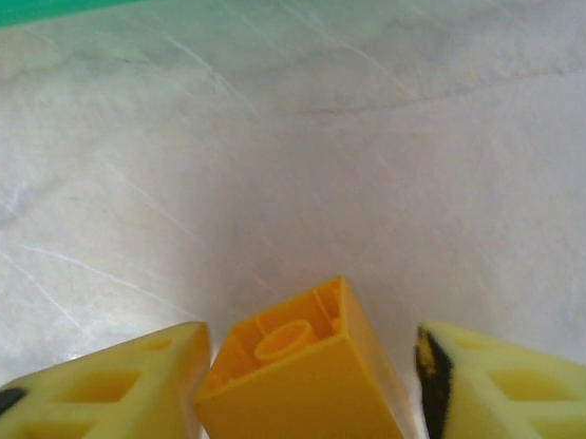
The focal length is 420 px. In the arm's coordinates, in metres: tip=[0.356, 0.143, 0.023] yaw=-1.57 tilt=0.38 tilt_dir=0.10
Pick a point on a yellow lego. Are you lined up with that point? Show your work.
Yellow lego: at (301, 370)
Going straight down, the gripper lands at: (313, 343)
Gap right in the picture ~ -0.002 m
Gap up in the picture ~ 0.005 m (measured parallel to the ground, though from here the point appears below the landing spot)
Picture right, in the arm's axes = (cos(yaw), sin(yaw)) = (cos(-1.57), sin(-1.57)) = (0.001, -1.000)
Picture up, in the arm's axes = (-sin(yaw), cos(yaw)) = (1.000, 0.001)
Move = gap right * picture right + gap up * picture up = -0.002 * (0.001, -1.000) + 0.005 * (1.000, 0.001) = (0.005, 0.002) m
Goal = tip + move = (0.356, 0.143) + (0.005, 0.002) = (0.361, 0.145) m
Distance to move = sqrt(0.005**2 + 0.002**2) = 0.005 m
Lined up (within 0.02 m)? 0.005 < 0.02, so yes
